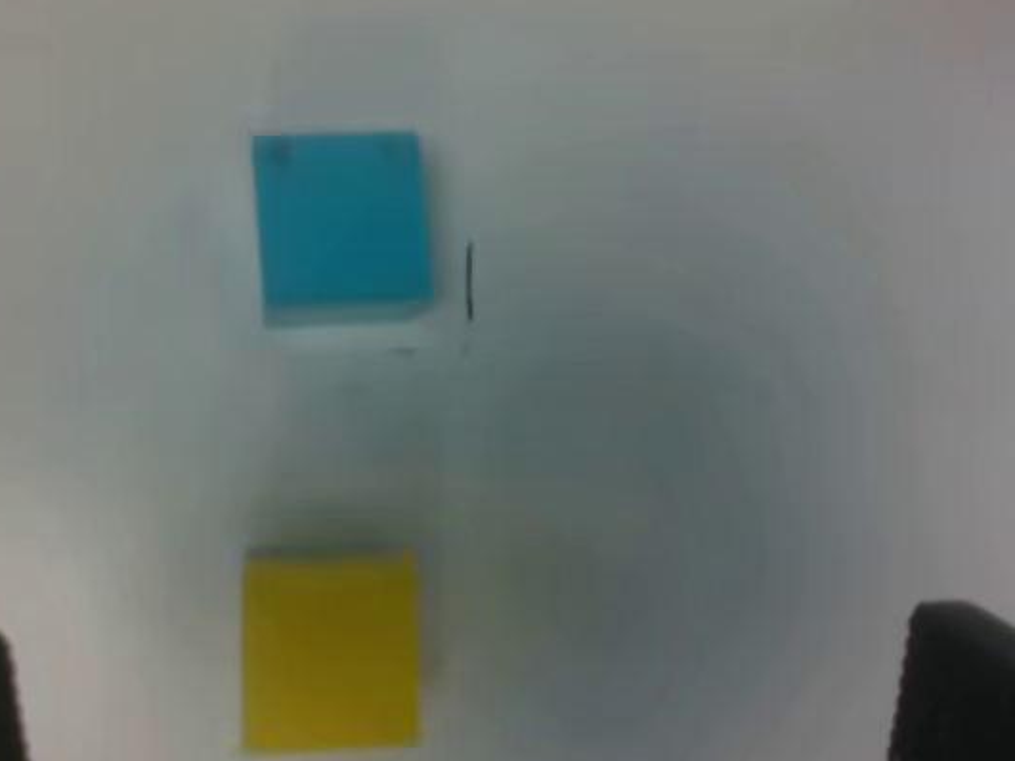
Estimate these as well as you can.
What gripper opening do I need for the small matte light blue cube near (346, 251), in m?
about 0.039m

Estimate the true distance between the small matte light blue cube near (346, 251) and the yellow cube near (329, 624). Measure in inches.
about 3.3in

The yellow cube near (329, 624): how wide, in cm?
about 3.9cm

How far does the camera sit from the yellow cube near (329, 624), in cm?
about 25.9cm

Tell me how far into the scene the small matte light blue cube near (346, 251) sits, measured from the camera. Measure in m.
about 0.266m

